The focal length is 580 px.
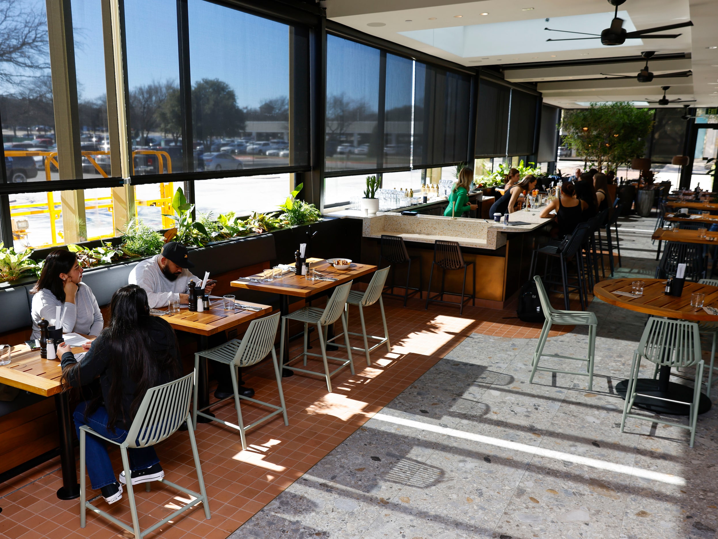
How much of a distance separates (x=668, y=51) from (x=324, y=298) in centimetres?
715

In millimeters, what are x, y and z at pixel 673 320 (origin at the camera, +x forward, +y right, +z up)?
(3891, 2098, -341)

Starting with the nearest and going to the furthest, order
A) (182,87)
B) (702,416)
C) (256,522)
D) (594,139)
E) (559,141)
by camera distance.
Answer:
(256,522)
(702,416)
(182,87)
(594,139)
(559,141)

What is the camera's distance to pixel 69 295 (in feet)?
12.2

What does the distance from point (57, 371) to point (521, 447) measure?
290 cm

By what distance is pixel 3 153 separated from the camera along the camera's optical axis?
4062mm

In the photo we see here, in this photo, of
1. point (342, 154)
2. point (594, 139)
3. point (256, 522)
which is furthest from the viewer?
point (594, 139)

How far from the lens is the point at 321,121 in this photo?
7337mm

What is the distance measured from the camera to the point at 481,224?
719 centimetres

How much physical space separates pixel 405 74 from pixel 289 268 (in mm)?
5254

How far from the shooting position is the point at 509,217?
826 centimetres

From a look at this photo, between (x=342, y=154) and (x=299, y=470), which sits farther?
(x=342, y=154)

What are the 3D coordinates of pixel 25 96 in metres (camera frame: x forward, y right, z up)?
(4.16, -2.42, 1.26)

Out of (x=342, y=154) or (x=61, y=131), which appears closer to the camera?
(x=61, y=131)

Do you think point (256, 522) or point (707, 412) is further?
point (707, 412)

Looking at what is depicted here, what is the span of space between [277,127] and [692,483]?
5.32m

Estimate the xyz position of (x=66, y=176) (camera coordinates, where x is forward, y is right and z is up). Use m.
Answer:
(4.50, -2.29, 0.73)

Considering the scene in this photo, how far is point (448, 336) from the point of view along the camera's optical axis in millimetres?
6200

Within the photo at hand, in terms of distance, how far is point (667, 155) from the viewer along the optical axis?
20.4m

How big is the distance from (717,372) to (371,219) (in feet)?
13.7

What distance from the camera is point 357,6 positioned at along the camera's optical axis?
6833 millimetres

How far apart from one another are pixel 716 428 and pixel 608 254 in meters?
6.62

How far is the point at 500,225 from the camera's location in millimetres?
7181
